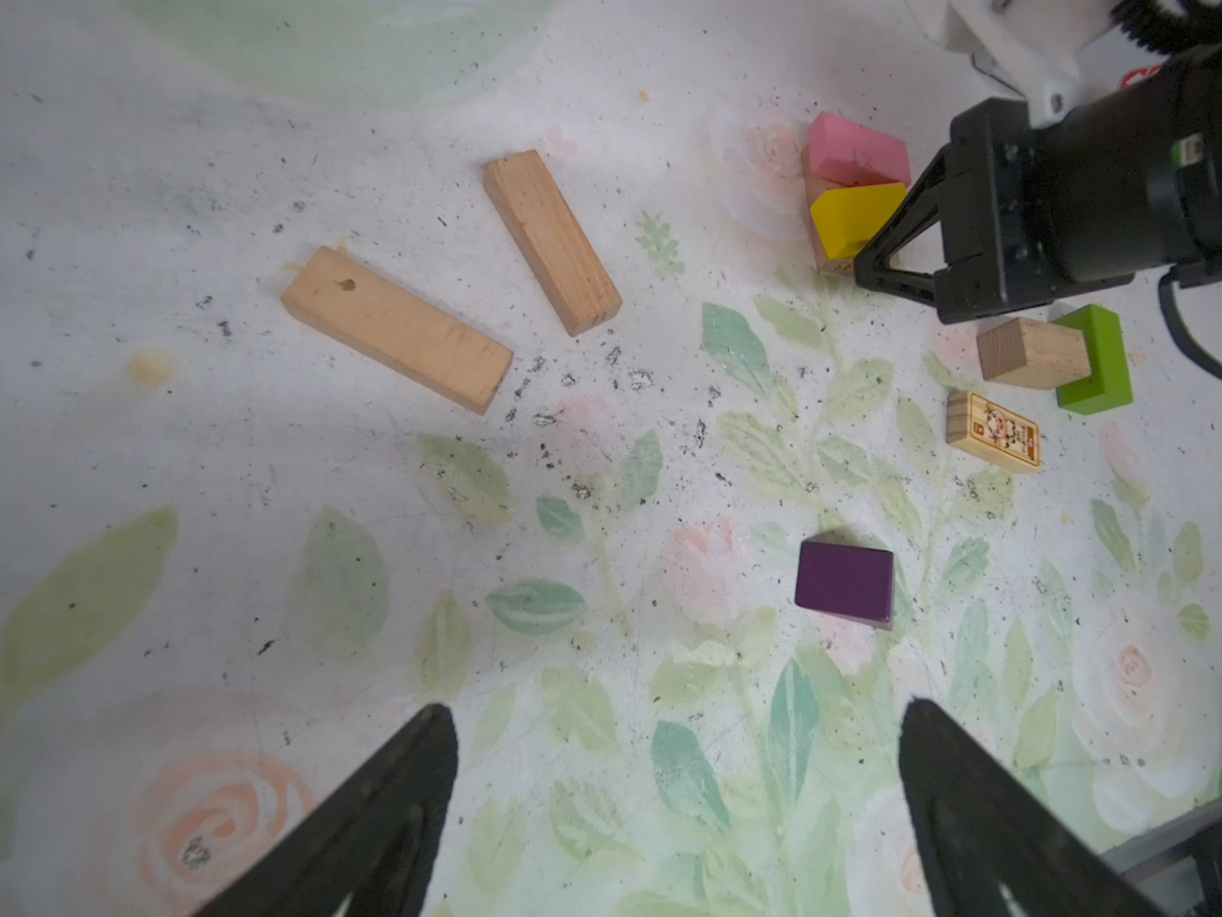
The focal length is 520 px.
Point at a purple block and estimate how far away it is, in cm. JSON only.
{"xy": [845, 578], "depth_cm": 23.7}
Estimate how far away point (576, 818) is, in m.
0.190
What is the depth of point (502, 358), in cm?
20.3
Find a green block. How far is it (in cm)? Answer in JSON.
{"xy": [1100, 393], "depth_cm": 32.9}
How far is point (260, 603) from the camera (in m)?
0.170
